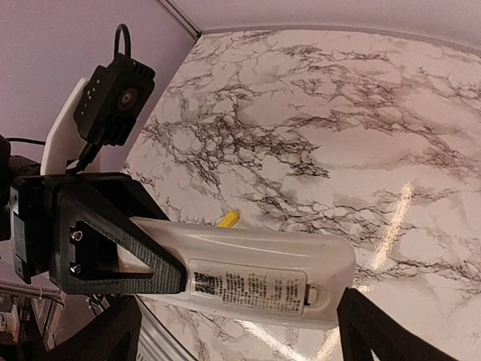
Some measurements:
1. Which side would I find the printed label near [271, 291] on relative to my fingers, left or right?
Right.
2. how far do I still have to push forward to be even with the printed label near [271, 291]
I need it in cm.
~1.3 cm.
